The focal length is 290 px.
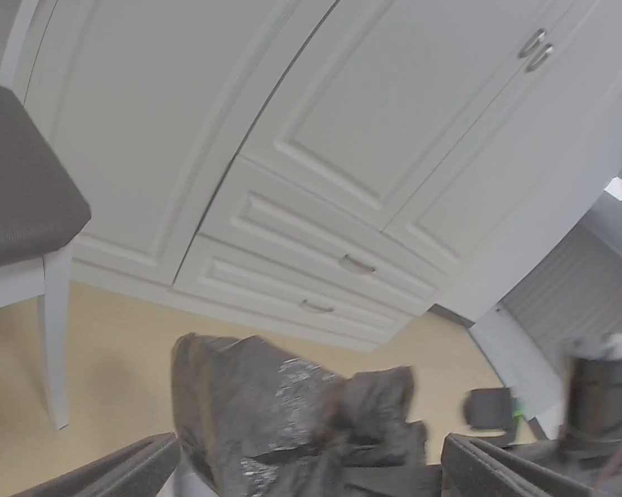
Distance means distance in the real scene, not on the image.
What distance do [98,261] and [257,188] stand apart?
0.403 meters

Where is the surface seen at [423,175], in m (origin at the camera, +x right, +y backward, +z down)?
(0.266, -0.669, -0.178)

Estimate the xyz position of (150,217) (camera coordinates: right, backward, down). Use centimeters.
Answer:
(-33.0, -55.6, -7.2)

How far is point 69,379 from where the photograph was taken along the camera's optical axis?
16.35 inches

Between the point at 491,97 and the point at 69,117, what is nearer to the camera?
the point at 69,117

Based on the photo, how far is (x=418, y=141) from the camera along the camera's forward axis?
612 millimetres

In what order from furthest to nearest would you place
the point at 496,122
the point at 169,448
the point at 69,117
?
the point at 496,122 > the point at 69,117 > the point at 169,448

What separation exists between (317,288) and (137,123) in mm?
574

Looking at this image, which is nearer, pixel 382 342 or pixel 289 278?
pixel 289 278

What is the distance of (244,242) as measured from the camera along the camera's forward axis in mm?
645

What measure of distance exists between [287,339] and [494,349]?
235.6 cm

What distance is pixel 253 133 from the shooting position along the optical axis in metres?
0.522

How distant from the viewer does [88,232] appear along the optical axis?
1.739ft

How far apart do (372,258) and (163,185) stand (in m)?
0.530

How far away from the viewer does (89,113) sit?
41.0cm

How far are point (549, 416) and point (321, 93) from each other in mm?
2385

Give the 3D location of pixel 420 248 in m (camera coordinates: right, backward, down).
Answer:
(0.315, -0.808, -0.006)

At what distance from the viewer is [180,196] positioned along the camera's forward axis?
0.552m

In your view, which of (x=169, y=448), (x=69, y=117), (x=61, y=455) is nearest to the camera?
(x=169, y=448)

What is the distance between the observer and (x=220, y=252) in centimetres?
64.9

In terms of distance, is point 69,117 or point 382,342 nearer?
point 69,117

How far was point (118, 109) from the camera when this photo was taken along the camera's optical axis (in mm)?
426

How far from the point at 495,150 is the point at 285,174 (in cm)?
53.7
